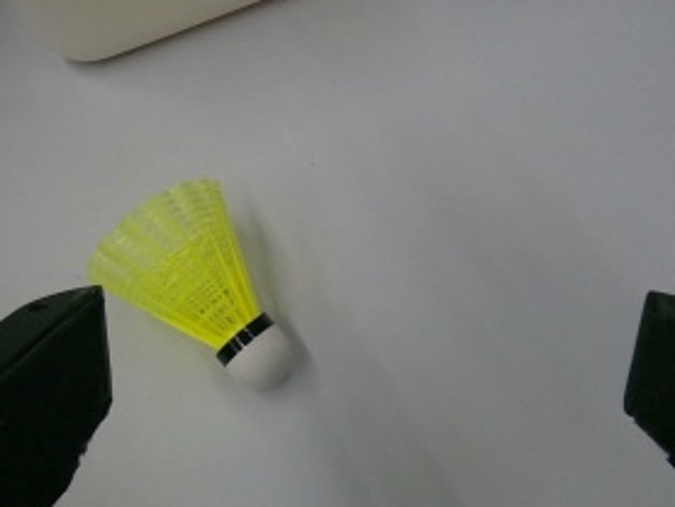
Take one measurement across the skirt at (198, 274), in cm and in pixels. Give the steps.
Actual size ≈ 5.9 cm
Opposite edges: (135, 211), (247, 323)
Apparent size = √((247 - 135)² + (323 - 211)²) = 158 px
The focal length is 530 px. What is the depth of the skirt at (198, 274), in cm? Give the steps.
Depth = focal length · actual size / apparent size = 530 · 5.9 / 158 = 19.8 cm
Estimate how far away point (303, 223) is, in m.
0.255
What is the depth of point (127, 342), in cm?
23.3
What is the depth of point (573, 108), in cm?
27.6
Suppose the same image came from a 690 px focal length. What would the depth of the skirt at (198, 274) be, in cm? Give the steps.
Depth = focal length · actual size / apparent size = 690 · 5.9 / 158 = 25.8 cm
